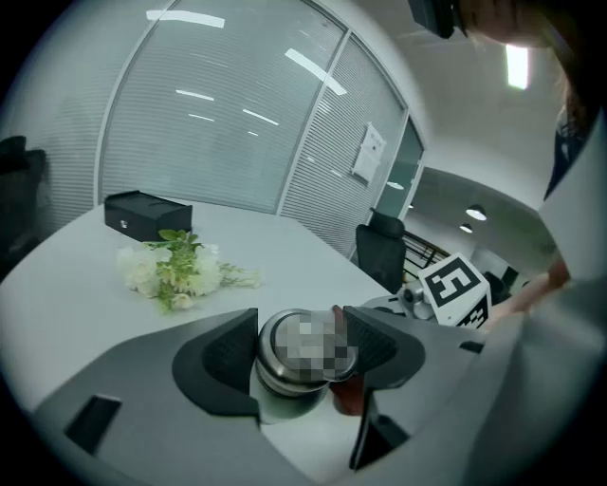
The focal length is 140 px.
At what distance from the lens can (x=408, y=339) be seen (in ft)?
0.144

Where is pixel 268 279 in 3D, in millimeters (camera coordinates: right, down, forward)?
(-78, 90, 318)

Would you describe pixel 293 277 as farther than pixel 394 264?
No

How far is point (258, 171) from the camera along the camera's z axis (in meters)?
0.768

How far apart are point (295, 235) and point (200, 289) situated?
1.624ft

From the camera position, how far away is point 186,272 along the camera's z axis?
6.94 inches

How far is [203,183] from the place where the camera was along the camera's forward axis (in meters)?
0.641

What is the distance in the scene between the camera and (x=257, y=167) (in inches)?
29.66

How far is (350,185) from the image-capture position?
3.883 ft

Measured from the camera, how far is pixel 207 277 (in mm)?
208

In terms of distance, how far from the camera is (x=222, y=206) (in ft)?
2.322

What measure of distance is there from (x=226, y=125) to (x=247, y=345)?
890mm

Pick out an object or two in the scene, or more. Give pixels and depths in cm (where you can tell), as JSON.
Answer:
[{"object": "dark office chair", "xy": [384, 251], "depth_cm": 86.1}, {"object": "black box", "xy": [147, 214]}]

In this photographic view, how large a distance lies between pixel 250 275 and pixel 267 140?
776mm

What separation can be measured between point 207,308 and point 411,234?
2858 millimetres

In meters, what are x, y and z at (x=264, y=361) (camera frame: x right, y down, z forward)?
(-0.021, 0.067, 0.063)

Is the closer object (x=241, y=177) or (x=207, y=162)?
(x=207, y=162)

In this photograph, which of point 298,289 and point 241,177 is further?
point 241,177
